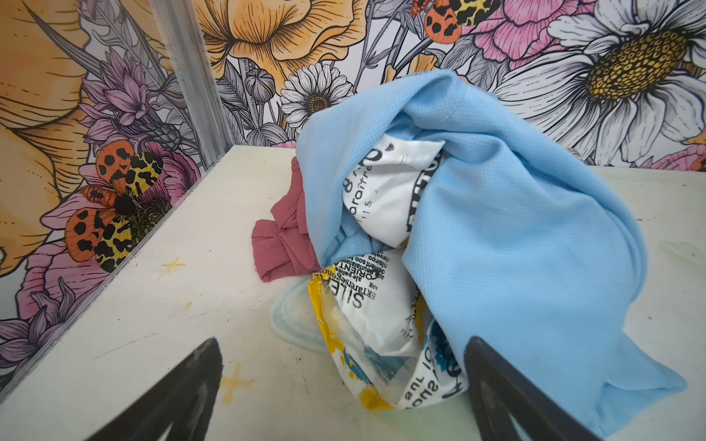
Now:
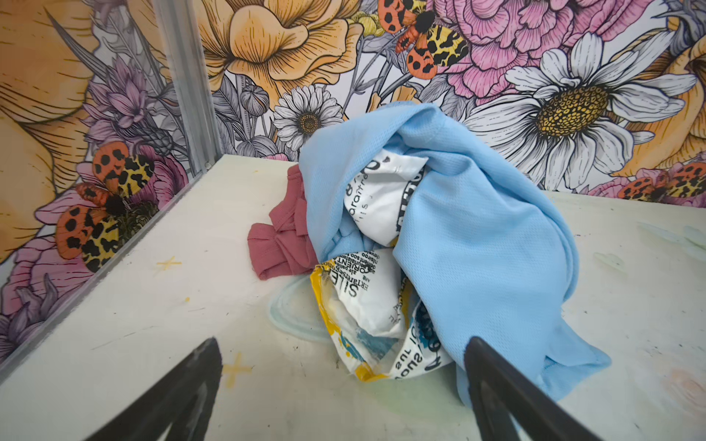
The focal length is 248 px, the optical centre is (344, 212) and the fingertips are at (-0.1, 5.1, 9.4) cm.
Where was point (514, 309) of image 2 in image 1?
[559, 331]
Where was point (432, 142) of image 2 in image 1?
[449, 121]
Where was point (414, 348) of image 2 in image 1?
[428, 374]
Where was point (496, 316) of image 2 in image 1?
[535, 341]
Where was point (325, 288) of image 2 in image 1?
[326, 297]
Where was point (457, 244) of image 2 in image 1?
[483, 248]
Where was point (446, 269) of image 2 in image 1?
[467, 282]
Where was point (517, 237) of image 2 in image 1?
[564, 238]
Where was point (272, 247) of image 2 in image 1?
[275, 246]
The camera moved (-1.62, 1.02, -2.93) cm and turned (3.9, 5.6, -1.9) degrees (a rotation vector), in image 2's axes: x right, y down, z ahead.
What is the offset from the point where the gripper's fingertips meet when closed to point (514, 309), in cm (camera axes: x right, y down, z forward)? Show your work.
Match in image 1: (559, 331)
Lens distortion: small
Without the rotation = (559, 331) rotated by (-3.9, -5.6, 1.9) degrees = (522, 349)
Shift in y = 349 - 309 = 40 px
Pixels from centre = 349 - 212 = 137 px
Depth = (focal length * move down - pixels from centre * move ahead) / shift = (248 * 1.02 - 137 * (-2.93)) / 40 = (252.96 - (-401.41)) / 40 = 654.37 / 40 = 16.4 cm
Right of the camera ~ 11.3 cm
Down from the camera ~ 6.0 cm
From the fingertips = (right, down, depth) - fingertips = (11.3, 6.0, 16.4) - (-0.1, 5.1, 9.4) = (11.4, 0.9, 7.0) cm
Between the fingers? no
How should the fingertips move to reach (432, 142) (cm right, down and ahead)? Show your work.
Match in image 1: (449, 121)
Lens distortion: small
Without the rotation = (449, 121) rotated by (-3.9, -5.6, 1.9) degrees = (422, 145)
Shift in x = 422 - 432 = -10 px
Pixels from centre = 422 - 344 = 78 px
Depth = (focal length * move right - pixels from centre * move ahead) / shift = (248 * (-1.62) - 78 * (-2.93)) / (-10) = (-401.76 - (-228.54)) / (-10) = -173.22 / (-10) = 17.3 cm
Right of the camera ~ 6.1 cm
Down from the camera ~ -4.6 cm
From the fingertips = (right, down, depth) - fingertips = (6.1, -4.6, 17.3) - (-0.1, 5.1, 9.4) = (6.2, -9.7, 7.9) cm
Between the fingers? no
